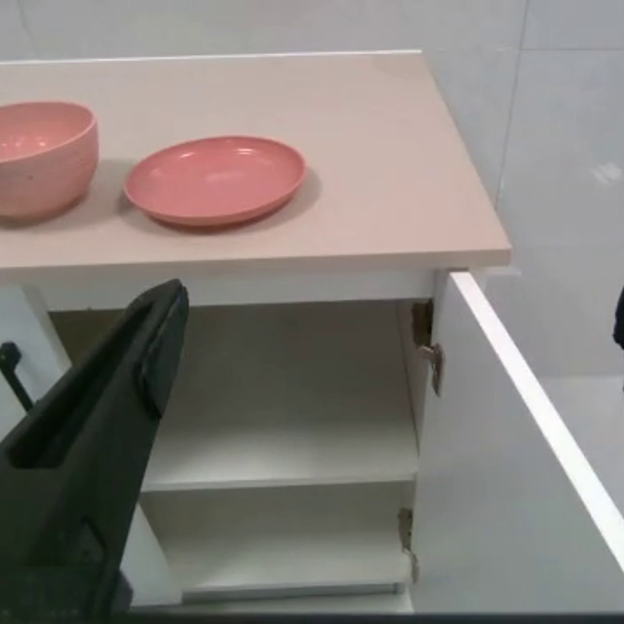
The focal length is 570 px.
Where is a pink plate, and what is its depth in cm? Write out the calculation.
Position in the image: (217, 181)
Edges: (127, 182), (302, 182)
Size in pixels = 302 - 127 = 175 px
Real size ≈ 16.9 cm
Distance from the camera = focal length · real size / size in pixels = 570 · 16.9 / 175 = 55.0 cm
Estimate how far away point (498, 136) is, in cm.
104.0
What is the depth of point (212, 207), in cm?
53.1
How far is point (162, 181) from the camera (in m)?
0.563
